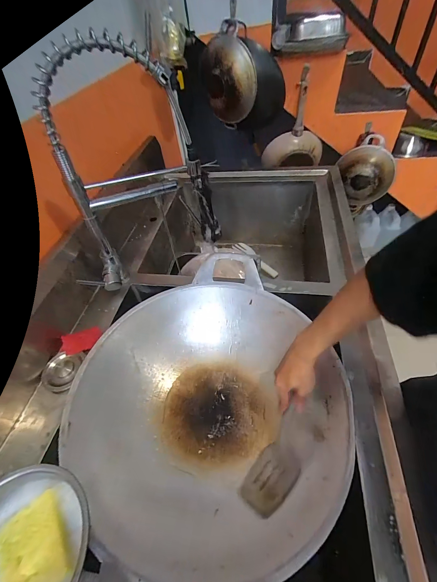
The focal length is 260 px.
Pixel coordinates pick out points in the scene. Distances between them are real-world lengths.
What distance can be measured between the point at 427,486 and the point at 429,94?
4.901ft

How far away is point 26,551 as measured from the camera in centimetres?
32.4

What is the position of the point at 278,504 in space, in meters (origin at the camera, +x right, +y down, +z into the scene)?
(0.096, 0.341, 0.414)

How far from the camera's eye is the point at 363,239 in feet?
5.54

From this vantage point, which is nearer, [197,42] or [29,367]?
[29,367]

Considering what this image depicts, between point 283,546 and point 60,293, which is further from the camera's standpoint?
point 60,293

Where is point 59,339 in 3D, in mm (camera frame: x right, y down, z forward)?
(-343, 105, 560)

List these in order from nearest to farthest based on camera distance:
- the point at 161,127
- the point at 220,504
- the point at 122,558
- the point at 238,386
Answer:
1. the point at 122,558
2. the point at 220,504
3. the point at 238,386
4. the point at 161,127

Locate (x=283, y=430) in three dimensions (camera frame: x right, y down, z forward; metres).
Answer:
(0.126, 0.269, 0.501)

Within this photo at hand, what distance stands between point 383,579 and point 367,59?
7.887 feet

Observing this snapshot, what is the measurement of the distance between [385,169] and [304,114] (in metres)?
0.49

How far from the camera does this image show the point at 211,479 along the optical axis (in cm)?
48.8

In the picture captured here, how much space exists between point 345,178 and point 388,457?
1.24 m

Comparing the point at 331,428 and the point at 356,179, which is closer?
the point at 331,428

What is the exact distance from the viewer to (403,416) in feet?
1.31

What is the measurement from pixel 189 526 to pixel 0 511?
0.27m

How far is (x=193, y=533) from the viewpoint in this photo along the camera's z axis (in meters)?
0.40

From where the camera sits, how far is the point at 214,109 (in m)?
1.28

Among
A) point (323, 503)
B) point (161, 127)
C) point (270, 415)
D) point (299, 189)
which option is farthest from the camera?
point (161, 127)

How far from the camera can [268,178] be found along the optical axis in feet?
3.31

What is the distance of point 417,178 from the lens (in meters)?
1.36

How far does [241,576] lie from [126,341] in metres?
0.44

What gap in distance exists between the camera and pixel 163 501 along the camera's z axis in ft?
1.45
